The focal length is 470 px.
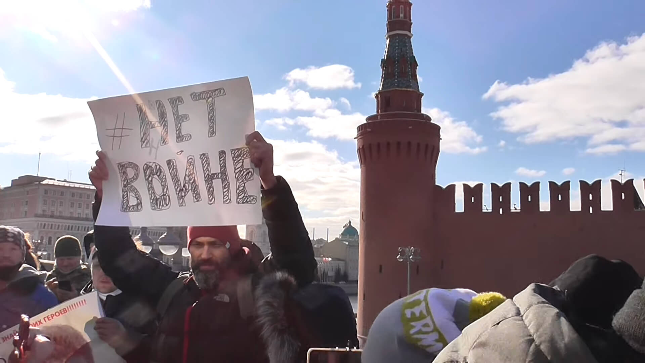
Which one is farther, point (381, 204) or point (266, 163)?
point (381, 204)

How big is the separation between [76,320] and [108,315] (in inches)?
9.3

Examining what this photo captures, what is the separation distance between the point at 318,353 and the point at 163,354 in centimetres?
95

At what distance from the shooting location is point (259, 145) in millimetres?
2199

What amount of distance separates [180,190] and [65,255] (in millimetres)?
1779

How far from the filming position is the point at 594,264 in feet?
4.11

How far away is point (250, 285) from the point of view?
7.30 ft

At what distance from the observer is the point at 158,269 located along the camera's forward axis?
270 centimetres

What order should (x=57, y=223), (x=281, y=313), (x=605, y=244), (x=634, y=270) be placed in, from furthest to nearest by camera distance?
(x=57, y=223) → (x=605, y=244) → (x=281, y=313) → (x=634, y=270)

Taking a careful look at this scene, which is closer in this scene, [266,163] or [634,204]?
[266,163]

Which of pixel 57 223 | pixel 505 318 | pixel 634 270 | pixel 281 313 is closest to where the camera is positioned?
pixel 505 318

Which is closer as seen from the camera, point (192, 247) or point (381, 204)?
point (192, 247)

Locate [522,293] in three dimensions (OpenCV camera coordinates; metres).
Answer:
(0.46, 0.26, 1.08)

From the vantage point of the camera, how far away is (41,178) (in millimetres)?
43875

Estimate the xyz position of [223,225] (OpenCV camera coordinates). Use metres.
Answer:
(-0.49, 0.22, 2.34)

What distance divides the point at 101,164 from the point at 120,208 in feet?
0.94

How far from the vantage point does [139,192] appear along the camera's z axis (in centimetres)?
259

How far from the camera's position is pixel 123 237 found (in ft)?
8.91

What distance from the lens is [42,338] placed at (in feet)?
7.64

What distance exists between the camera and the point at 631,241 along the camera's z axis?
1356cm

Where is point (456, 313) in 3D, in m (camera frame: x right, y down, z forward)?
(0.39, 0.38, 1.37)

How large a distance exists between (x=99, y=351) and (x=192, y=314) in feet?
2.22

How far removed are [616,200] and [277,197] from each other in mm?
14594
